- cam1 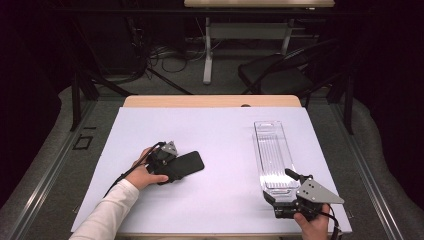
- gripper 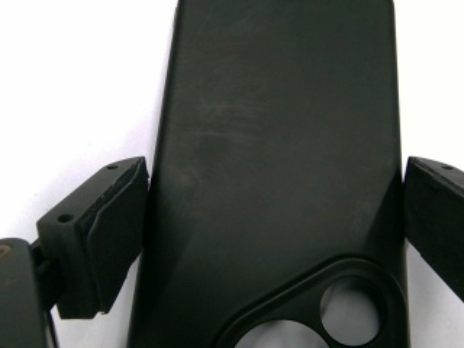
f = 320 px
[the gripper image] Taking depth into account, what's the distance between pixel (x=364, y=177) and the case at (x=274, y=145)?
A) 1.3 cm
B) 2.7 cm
B)
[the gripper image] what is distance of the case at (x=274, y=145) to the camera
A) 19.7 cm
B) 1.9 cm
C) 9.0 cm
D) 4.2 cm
C)
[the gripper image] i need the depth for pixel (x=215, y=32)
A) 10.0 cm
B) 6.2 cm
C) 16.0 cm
A)
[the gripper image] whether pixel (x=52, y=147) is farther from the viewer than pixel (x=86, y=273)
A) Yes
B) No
A)
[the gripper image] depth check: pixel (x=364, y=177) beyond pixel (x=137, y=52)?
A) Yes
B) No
B)
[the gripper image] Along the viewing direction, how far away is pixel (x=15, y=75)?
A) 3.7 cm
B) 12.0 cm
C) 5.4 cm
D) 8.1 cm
B)
